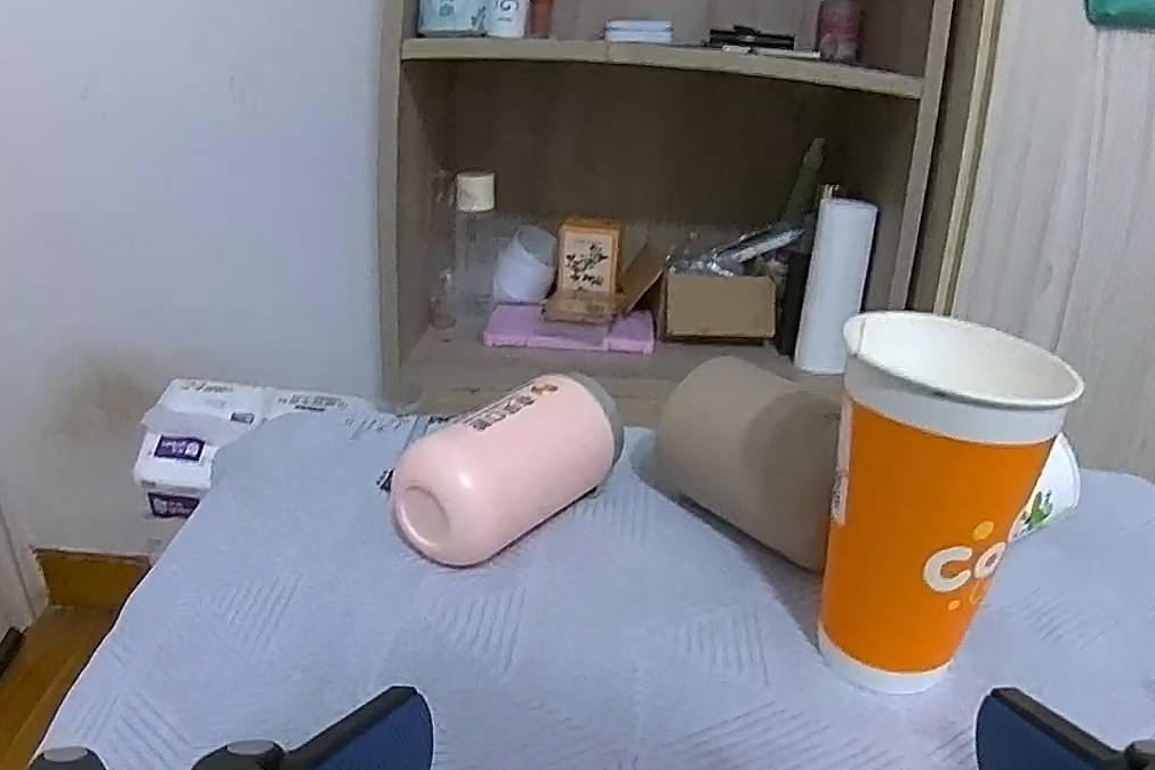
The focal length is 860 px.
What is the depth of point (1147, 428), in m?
0.790
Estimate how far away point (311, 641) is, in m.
0.314
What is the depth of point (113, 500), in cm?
119.7
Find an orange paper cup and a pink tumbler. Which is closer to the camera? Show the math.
Orange paper cup: at (954, 411), depth ≈ 26.2 cm
Pink tumbler: at (478, 484), depth ≈ 35.0 cm
Comparison: 26.2 < 35.0
Closer to the camera: orange paper cup
